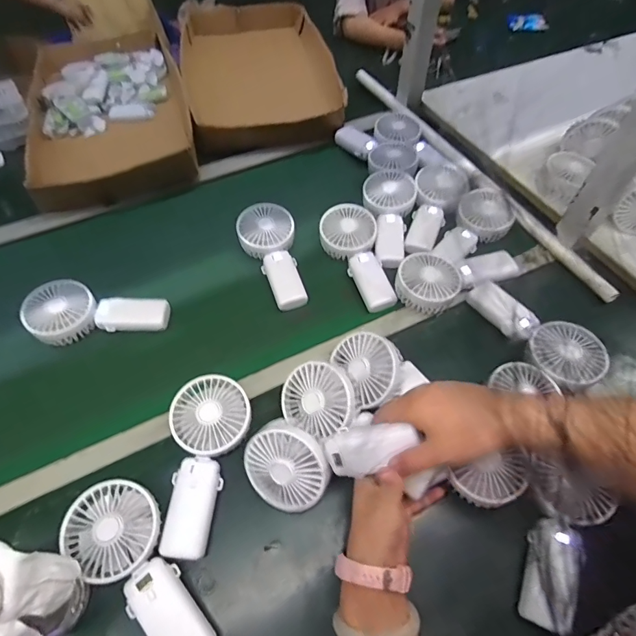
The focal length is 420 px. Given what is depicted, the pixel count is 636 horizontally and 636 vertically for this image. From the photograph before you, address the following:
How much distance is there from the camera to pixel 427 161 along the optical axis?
714mm

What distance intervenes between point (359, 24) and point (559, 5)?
2.193 feet

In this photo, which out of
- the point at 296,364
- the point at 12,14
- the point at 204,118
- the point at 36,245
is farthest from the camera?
the point at 12,14

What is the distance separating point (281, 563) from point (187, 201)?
63.2cm

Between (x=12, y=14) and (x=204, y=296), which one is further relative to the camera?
(x=12, y=14)

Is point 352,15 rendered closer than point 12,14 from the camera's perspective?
Yes

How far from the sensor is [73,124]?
2.697 feet

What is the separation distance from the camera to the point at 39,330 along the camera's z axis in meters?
0.546

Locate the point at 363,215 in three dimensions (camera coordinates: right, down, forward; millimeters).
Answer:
(70, -159, 651)

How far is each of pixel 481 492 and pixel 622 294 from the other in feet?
1.250

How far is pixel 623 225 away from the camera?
0.615 meters

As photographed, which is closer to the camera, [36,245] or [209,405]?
[209,405]

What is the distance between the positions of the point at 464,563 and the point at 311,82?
3.534ft

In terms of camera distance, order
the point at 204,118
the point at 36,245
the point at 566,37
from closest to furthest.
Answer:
the point at 36,245, the point at 204,118, the point at 566,37

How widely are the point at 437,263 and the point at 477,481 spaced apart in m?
0.288

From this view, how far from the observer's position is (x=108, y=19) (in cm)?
163.1

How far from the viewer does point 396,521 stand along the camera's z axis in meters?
0.397

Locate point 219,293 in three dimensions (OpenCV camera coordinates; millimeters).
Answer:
(-150, -37, 633)

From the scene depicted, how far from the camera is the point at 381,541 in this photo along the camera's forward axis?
391mm

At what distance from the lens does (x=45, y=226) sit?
711mm

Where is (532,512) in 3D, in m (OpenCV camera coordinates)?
(0.219, 0.198, 0.426)

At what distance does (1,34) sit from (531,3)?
218.5 centimetres

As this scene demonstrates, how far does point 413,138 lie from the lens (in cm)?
75.9
